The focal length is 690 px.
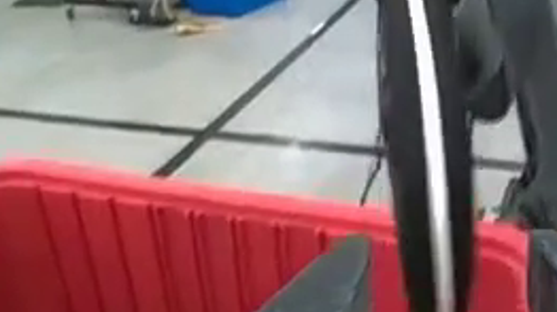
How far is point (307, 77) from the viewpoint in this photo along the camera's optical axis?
131.75 inches

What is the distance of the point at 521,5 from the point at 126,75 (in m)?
3.53

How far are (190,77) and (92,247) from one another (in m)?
3.01

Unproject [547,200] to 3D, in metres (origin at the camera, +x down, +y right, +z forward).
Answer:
(0.037, 0.221, 0.541)

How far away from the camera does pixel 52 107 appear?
3380 millimetres

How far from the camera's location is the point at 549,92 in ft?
1.84

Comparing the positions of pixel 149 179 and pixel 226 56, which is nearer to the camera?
pixel 149 179

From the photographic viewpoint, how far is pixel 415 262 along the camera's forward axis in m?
0.14

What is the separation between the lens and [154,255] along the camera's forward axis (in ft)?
1.73

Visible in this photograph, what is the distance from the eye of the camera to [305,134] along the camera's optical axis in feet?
9.36

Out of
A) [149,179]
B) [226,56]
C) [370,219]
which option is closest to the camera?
[370,219]

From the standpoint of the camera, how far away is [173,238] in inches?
20.30

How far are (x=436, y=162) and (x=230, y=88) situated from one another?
10.613ft

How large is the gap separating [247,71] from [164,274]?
302.0cm

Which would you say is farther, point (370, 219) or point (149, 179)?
point (149, 179)

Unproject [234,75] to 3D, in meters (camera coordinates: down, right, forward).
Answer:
(-0.402, -0.200, 3.476)

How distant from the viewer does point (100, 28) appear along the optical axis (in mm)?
4311

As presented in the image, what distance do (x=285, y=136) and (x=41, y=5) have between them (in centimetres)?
274.9

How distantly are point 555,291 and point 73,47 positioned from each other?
4.22 meters

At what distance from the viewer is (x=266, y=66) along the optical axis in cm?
353.9

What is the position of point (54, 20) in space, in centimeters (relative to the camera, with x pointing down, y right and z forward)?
(-86.3, -138.5, 456.7)

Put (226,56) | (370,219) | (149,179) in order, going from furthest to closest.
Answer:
1. (226,56)
2. (149,179)
3. (370,219)
